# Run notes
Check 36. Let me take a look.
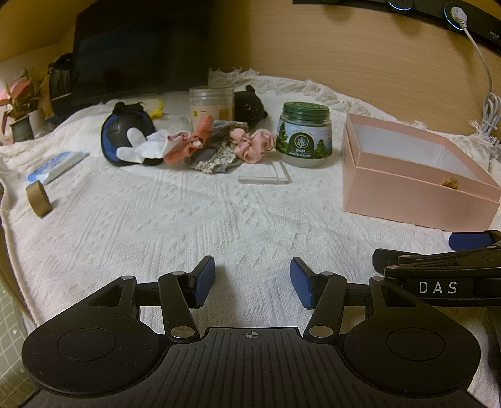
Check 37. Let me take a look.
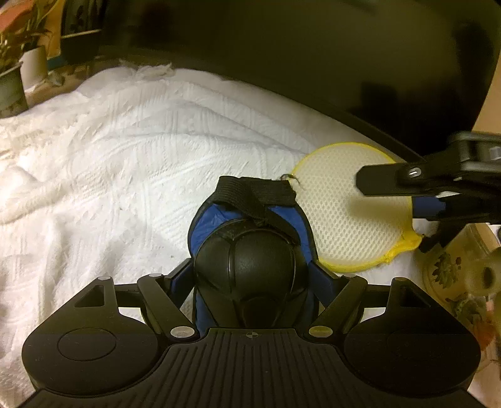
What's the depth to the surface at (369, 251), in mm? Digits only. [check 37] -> 177
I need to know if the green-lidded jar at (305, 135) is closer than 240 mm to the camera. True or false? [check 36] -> false
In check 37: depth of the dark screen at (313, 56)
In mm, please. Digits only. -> 256
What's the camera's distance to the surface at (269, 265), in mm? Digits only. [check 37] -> 119
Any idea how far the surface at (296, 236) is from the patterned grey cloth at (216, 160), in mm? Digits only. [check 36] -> 176
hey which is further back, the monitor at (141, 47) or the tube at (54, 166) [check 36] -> monitor
